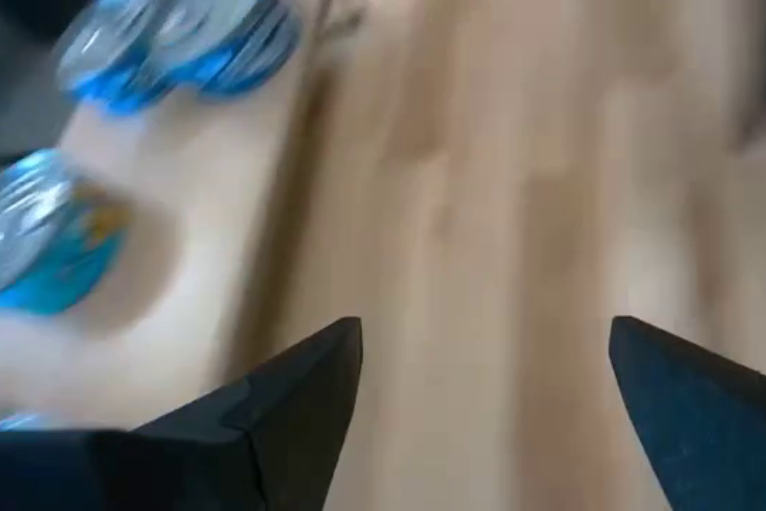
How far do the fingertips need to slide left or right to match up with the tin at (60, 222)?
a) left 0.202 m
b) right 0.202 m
a
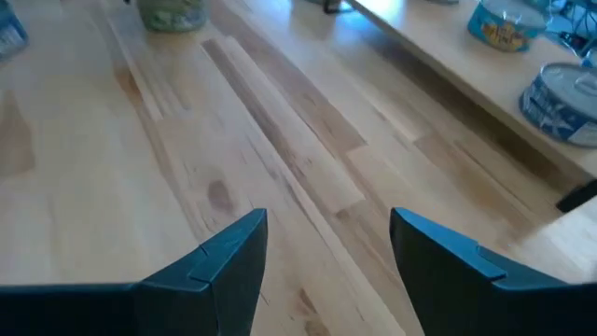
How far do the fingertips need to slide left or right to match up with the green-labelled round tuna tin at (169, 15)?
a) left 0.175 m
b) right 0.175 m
a
